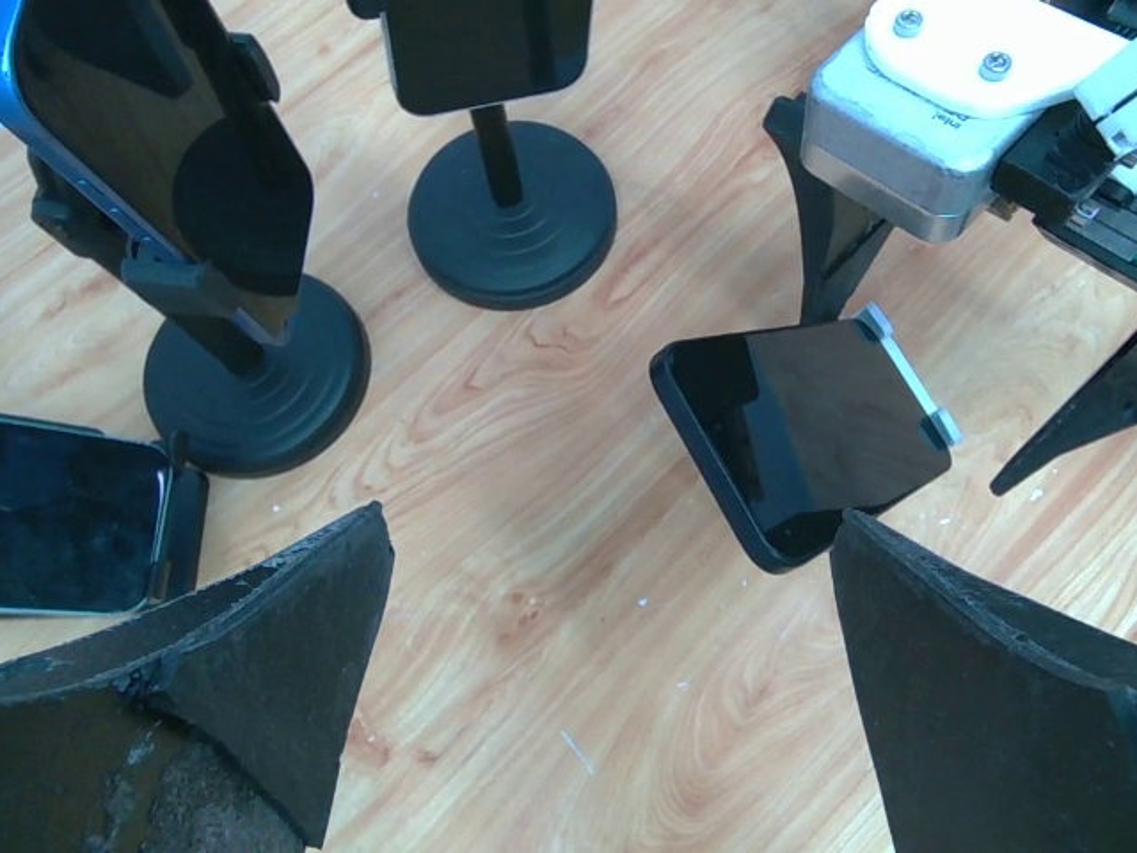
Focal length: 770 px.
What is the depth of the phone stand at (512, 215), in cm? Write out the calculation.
Real size ≈ 11.0 cm
Edge pixels: (430, 160), (595, 271)
Size in pixels = √((595 - 430)² + (271 - 160)²) = 199 px
Distance from the camera = focal length · real size / size in pixels = 770 · 11.0 / 199 = 42.6 cm
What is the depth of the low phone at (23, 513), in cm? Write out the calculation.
Real size ≈ 7.3 cm
Edge pixels: (16, 613), (30, 419)
Size in pixels = √((30 - 16)² + (613 - 419)²) = 195 px
Distance from the camera = focal length · real size / size in pixels = 770 · 7.3 / 195 = 28.8 cm
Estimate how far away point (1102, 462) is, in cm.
36.9
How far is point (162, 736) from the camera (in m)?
0.073
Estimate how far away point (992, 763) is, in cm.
8.7
